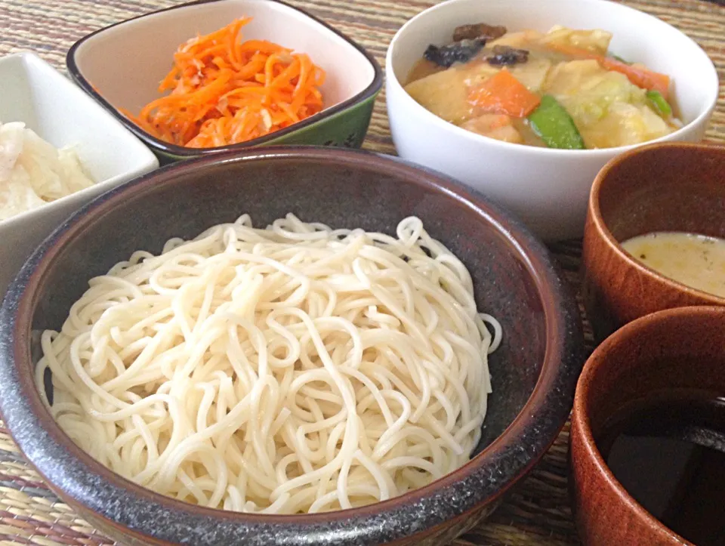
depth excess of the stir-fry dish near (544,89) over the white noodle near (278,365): 9 centimeters
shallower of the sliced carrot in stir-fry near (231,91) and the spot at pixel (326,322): The spot at pixel (326,322)
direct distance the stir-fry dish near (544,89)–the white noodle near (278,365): 18 centimeters
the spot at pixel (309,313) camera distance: 42 centimeters
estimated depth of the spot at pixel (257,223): 47 centimeters
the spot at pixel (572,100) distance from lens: 48 centimeters
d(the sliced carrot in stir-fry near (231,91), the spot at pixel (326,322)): 16 centimeters
